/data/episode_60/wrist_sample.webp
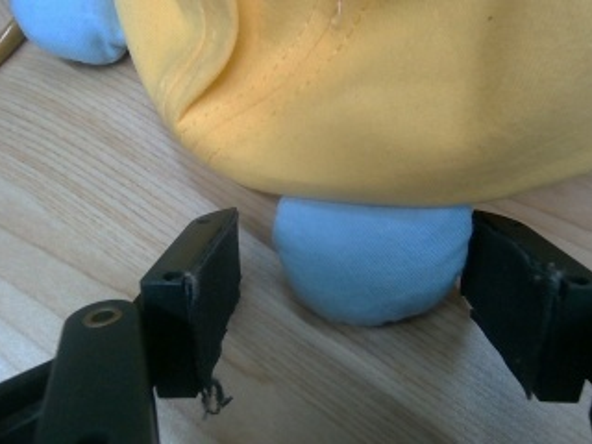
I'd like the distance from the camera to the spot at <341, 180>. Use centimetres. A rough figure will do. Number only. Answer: 9
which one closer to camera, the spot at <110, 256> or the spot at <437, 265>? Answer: spot at <437, 265>
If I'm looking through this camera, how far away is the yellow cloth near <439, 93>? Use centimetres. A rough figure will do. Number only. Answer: 7
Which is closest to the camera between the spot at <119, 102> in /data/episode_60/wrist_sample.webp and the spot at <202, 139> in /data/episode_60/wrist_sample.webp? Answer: spot at <202, 139> in /data/episode_60/wrist_sample.webp
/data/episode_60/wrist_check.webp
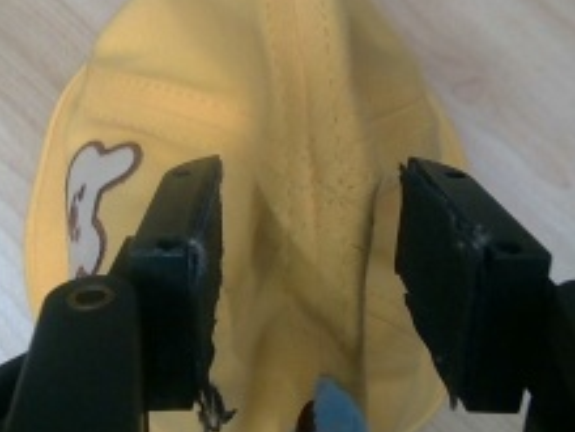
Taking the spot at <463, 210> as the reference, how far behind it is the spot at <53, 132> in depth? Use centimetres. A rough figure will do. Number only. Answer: 14
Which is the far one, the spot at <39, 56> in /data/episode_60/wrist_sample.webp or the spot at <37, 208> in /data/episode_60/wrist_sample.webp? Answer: spot at <39, 56> in /data/episode_60/wrist_sample.webp
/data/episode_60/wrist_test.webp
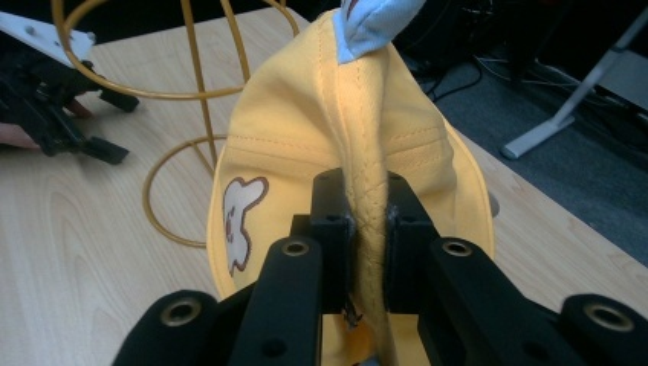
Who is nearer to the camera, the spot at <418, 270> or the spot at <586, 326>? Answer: spot at <586, 326>
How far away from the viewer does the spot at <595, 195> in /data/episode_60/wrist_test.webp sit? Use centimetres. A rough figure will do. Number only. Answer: 125
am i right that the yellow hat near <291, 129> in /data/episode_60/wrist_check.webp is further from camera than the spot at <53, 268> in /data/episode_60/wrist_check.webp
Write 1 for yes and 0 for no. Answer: 0
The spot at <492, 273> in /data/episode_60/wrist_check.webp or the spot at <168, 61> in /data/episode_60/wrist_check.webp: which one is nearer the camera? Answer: spot at <492, 273> in /data/episode_60/wrist_check.webp
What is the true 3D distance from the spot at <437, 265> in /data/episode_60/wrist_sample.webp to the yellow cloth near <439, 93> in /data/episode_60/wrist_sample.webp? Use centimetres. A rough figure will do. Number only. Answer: 4
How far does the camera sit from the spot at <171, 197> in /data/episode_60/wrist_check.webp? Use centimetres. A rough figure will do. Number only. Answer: 9
